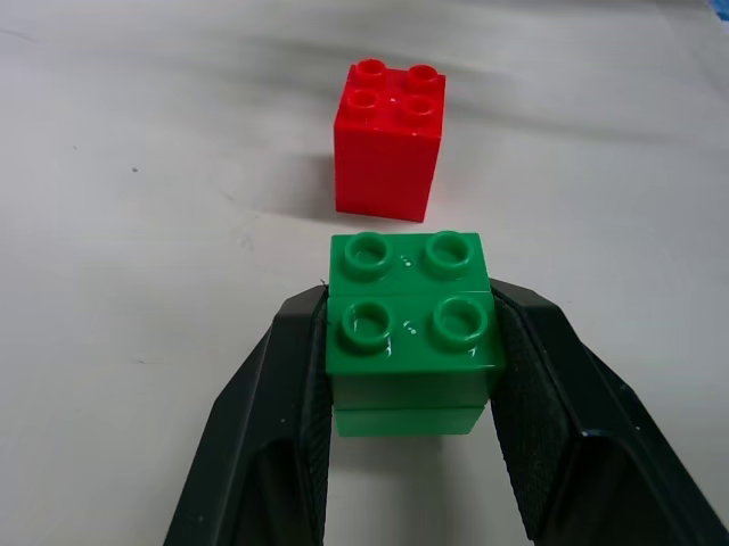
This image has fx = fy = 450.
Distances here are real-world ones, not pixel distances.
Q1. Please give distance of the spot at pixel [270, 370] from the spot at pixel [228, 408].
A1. 8 mm

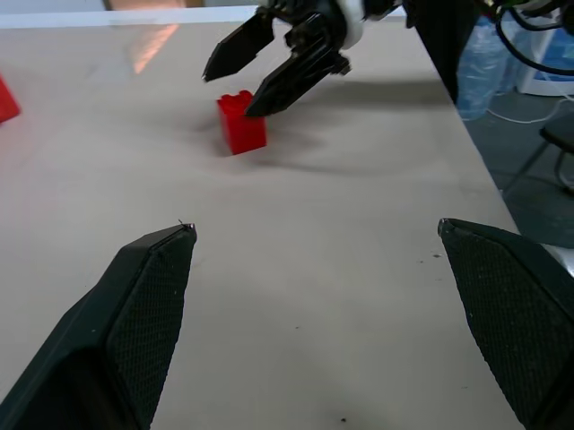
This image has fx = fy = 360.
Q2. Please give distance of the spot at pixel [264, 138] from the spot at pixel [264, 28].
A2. 90 mm

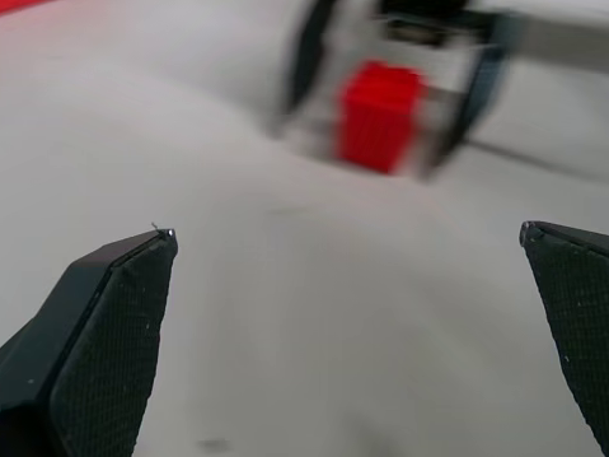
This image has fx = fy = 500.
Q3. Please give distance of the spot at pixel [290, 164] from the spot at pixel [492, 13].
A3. 117 mm

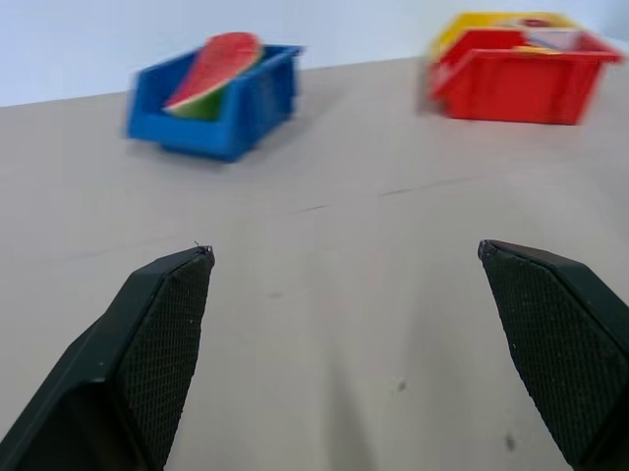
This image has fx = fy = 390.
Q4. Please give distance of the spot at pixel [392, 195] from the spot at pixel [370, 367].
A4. 156 mm

